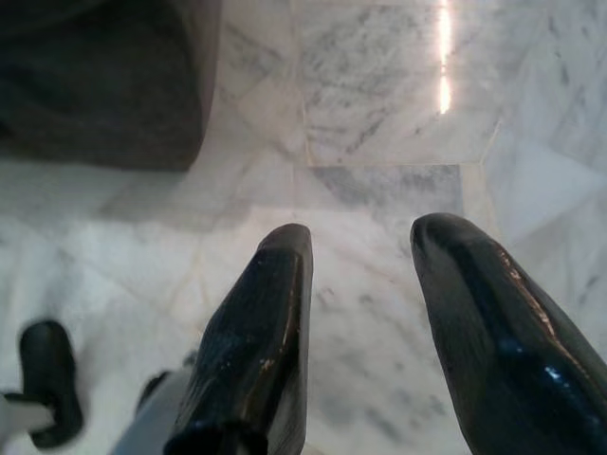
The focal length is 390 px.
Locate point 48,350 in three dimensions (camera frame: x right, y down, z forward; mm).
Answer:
(-396, 193, 584)

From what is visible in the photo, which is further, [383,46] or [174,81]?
[383,46]

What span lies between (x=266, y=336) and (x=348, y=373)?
64.2cm

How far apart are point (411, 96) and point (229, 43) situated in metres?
0.358

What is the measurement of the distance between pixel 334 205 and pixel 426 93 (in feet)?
0.949

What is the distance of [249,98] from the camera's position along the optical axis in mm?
696

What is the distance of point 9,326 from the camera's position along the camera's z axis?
1.964 feet

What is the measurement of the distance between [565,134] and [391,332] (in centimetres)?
54.4

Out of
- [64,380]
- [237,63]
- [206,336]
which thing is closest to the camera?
[206,336]

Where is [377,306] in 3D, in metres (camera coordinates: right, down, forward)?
(0.124, 0.144, 0.672)

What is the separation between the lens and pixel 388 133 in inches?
28.20

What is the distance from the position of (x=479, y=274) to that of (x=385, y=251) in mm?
631

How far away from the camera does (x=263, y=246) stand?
0.079 metres

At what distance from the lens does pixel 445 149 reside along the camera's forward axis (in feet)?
2.386

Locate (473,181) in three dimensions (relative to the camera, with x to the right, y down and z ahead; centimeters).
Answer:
(31.8, -8.2, 72.7)

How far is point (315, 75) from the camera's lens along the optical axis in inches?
28.16

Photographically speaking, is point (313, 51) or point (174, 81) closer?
point (174, 81)

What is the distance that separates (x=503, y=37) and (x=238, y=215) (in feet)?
2.152

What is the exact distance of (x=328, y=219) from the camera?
26.84 inches

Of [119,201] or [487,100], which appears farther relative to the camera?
[487,100]

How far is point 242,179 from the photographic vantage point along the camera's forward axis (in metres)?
0.671

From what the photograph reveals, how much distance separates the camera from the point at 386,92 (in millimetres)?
727

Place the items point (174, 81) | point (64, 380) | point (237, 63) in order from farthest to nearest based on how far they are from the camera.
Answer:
point (237, 63)
point (64, 380)
point (174, 81)
